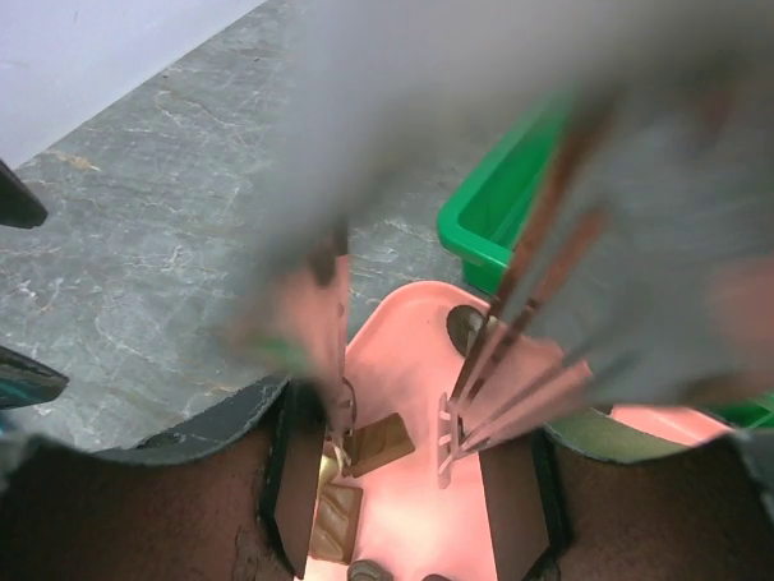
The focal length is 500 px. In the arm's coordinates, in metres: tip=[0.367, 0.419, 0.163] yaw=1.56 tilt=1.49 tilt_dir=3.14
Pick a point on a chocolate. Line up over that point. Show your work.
Chocolate: at (378, 443)
Where the gripper would land: (424, 468)
Error right in the picture ≈ -0.022 m
Error up in the picture ≈ 0.009 m
Picture right, in the arm's axes = (cos(yaw), sin(yaw)) = (cos(1.56), sin(1.56)) = (0.011, 1.000)
Picture up, in the arm's axes = (-sin(yaw), cos(yaw)) = (-1.000, 0.011)
Move = error right × picture right + error up × picture up = -0.022 × (0.011, 1.000) + 0.009 × (-1.000, 0.011) = (-0.009, -0.022) m
Goal = tip + move = (0.367, 0.419) + (-0.009, -0.022) = (0.358, 0.397) m
Length of the move = √((-0.009)² + (-0.022)²) = 0.024 m
Lined up already (within 0.02 m)? 0.024 ≥ 0.02, so no
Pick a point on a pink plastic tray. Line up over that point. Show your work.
Pink plastic tray: at (422, 529)
Where the gripper would land: (424, 468)
Error right in the picture ≈ -0.002 m
Error up in the picture ≈ -0.029 m
Picture right, in the arm's axes = (cos(yaw), sin(yaw)) = (cos(1.56), sin(1.56)) = (0.011, 1.000)
Picture up, in the arm's axes = (-sin(yaw), cos(yaw)) = (-1.000, 0.011)
Move = error right × picture right + error up × picture up = -0.002 × (0.011, 1.000) + (-0.029) × (-1.000, 0.011) = (0.029, -0.002) m
Goal = tip + move = (0.367, 0.419) + (0.029, -0.002) = (0.396, 0.417) m
Length of the move = √(0.029² + (-0.002)²) = 0.029 m
Lined up already (within 0.02 m)? 0.029 ≥ 0.02, so no
